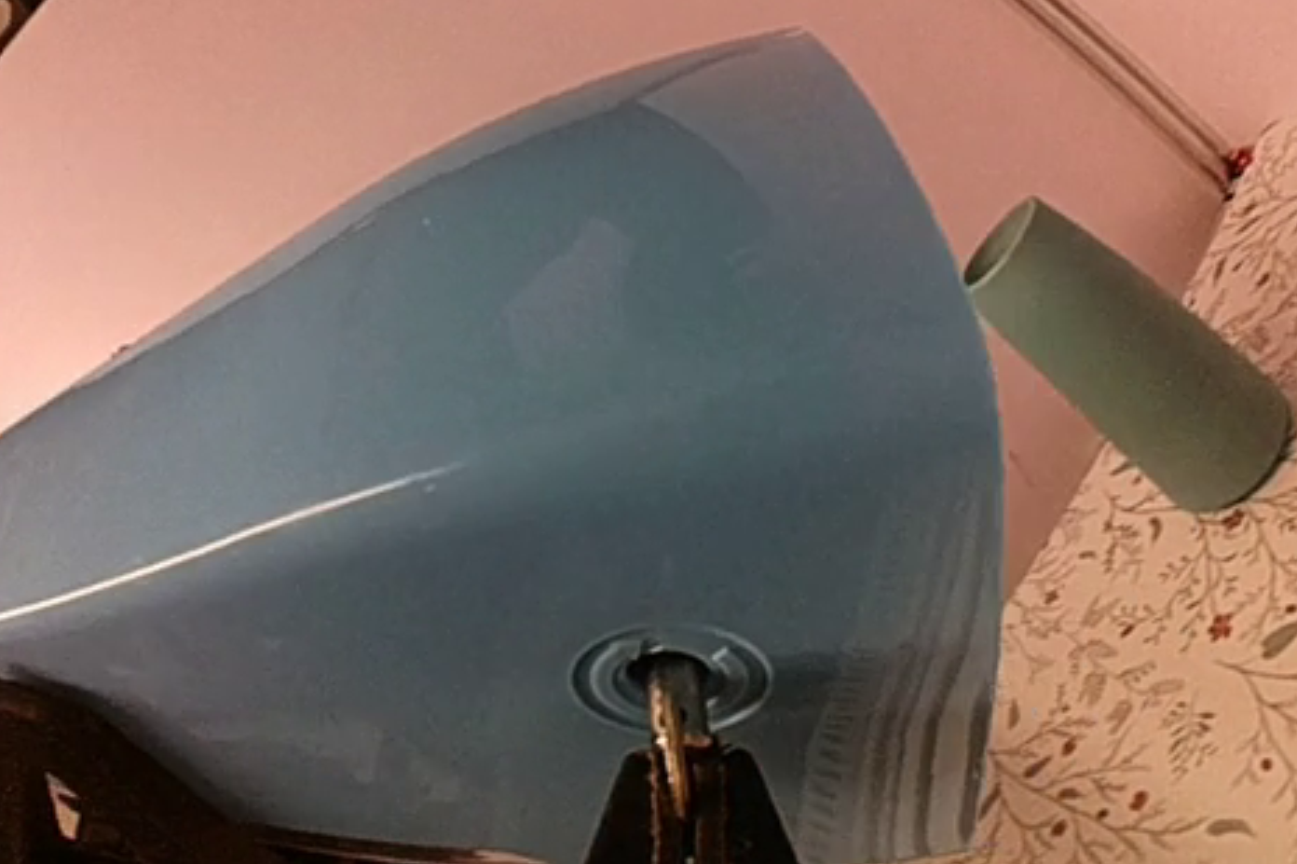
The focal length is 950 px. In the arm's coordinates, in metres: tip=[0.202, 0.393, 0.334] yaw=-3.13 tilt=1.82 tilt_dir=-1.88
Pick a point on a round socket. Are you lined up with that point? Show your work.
Round socket: pixel (669, 678)
Going straight down, the gripper lands at: (690, 786)
Error right in the picture ≈ 0.010 m, after correcting for the viewing angle (in raw pixels, the point is left of the landing spot)
Error up in the picture ≈ -0.003 m
Picture right, in the arm's axes = (cos(yaw), sin(yaw)) = (cos(-3.13), sin(-3.13)) = (-1.000, -0.012)
Picture up, in the arm's axes = (-sin(yaw), cos(yaw)) = (0.012, -1.000)
Move = error right × picture right + error up × picture up = 0.010 × (-1.000, -0.012) + (-0.003) × (0.012, -1.000) = (-0.010, 0.003) m
New position = tip + move = (0.202, 0.393) + (-0.010, 0.003) = (0.192, 0.396) m
Length of the move = √((-0.010)² + 0.003²) = 0.010 m
Lined up (within 0.02 m)? 0.010 < 0.02, so yes
